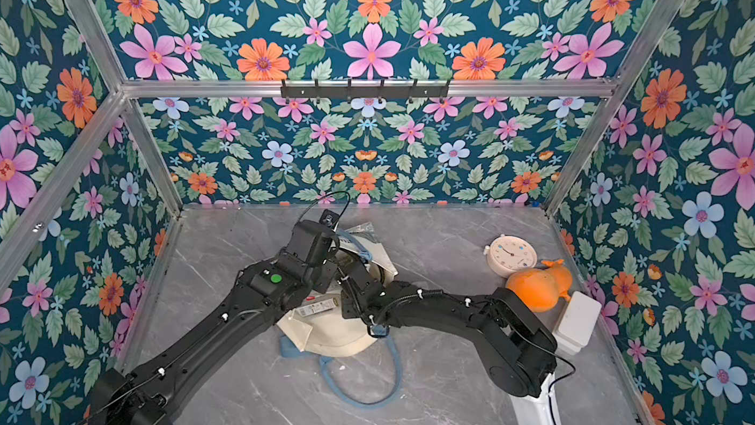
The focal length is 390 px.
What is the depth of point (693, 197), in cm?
76.6
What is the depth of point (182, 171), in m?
1.17
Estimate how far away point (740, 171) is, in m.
0.67
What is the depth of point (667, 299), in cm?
84.6
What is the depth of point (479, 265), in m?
1.09
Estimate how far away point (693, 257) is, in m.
0.77
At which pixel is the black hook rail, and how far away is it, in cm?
(317, 93), 94.0 cm
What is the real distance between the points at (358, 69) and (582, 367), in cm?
88.0
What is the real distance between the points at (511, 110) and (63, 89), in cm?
102.3
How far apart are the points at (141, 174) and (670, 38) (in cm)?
129.7
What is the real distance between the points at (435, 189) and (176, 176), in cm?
79.5
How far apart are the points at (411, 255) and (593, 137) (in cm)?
57.1
